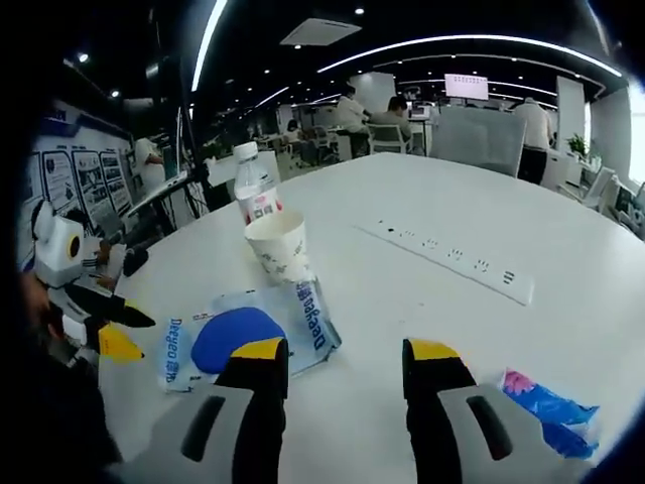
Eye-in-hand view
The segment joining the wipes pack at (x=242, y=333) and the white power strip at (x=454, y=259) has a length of 28.8 centimetres.
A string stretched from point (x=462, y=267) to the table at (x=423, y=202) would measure 22.4 centimetres.
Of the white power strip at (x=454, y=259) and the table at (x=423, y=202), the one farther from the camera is the table.
